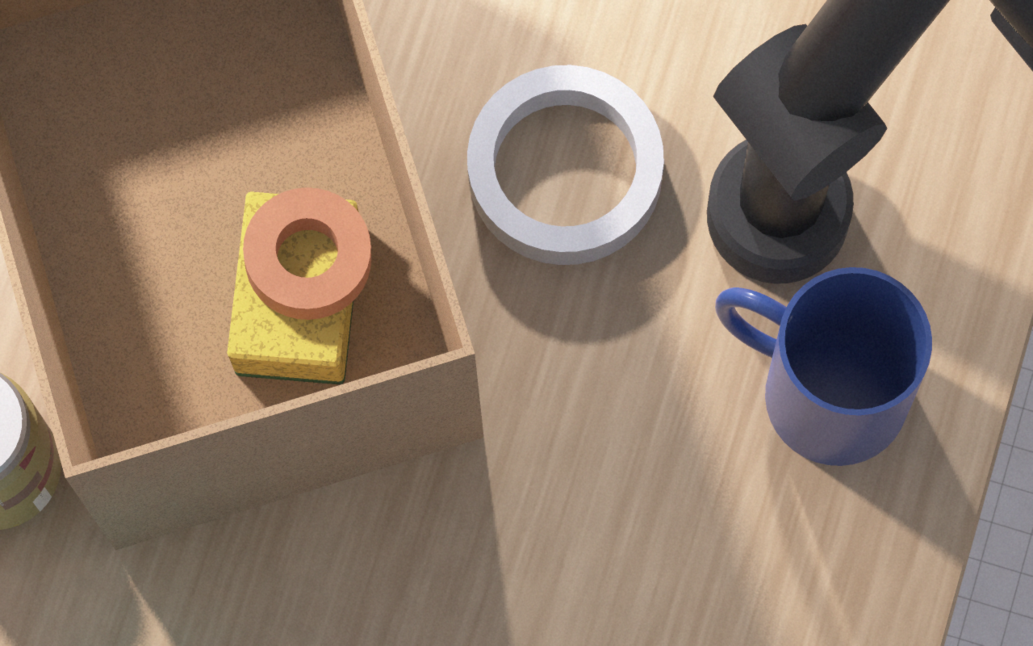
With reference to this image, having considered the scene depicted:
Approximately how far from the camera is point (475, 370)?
1.515 metres

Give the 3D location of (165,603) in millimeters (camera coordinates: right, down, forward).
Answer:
(-181, 145, 1628)

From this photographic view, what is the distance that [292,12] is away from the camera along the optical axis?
171.1cm

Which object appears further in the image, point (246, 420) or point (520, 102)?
point (520, 102)

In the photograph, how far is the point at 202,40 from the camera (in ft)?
5.602

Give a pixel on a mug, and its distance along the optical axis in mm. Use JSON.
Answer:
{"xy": [838, 360], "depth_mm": 1653}

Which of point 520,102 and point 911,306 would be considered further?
point 520,102

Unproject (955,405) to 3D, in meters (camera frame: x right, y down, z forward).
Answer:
(0.229, 0.043, 1.650)

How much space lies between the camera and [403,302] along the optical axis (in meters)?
1.666

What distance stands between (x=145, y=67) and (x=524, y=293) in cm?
24.1

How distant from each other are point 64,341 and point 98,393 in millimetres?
33

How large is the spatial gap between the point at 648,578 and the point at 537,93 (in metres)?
0.264

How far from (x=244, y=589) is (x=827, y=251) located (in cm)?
34.9

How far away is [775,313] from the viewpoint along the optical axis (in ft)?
5.139

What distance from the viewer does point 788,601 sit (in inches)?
63.91

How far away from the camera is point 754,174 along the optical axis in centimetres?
157.2

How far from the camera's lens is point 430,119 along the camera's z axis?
1697 millimetres
